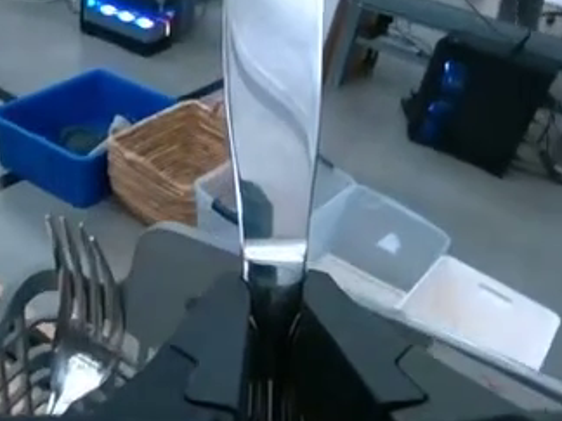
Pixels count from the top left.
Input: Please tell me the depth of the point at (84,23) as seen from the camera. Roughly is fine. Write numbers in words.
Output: Two hundred ninety-two centimetres.
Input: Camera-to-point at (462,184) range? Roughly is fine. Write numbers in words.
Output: Two hundred forty-four centimetres.
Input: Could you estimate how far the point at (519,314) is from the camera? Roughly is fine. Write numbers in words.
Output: One hundred forty-two centimetres.
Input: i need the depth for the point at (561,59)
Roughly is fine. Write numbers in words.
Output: Two hundred forty-one centimetres.
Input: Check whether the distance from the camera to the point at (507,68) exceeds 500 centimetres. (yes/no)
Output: No.
